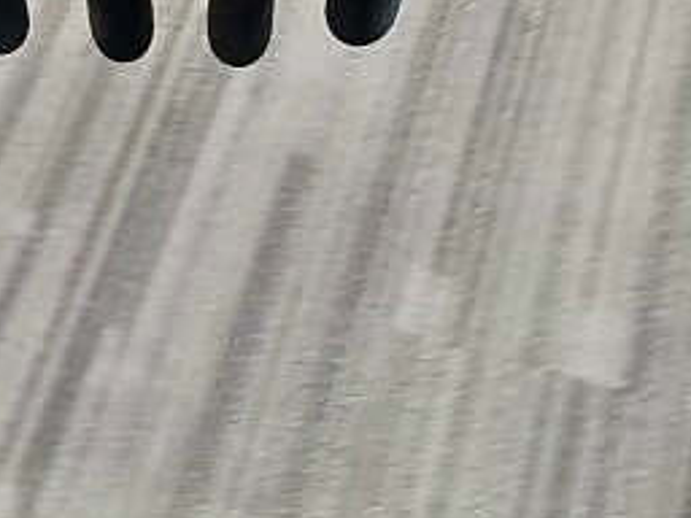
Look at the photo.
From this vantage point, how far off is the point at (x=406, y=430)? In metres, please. Approximately 0.546 metres.
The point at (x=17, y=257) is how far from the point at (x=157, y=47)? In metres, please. Approximately 0.206 metres.
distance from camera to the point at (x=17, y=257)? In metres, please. Approximately 0.622 metres.
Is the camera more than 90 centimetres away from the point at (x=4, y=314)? No.
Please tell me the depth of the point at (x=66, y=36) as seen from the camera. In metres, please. Approximately 0.694 metres.
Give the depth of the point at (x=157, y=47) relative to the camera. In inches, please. Approximately 26.6 inches.
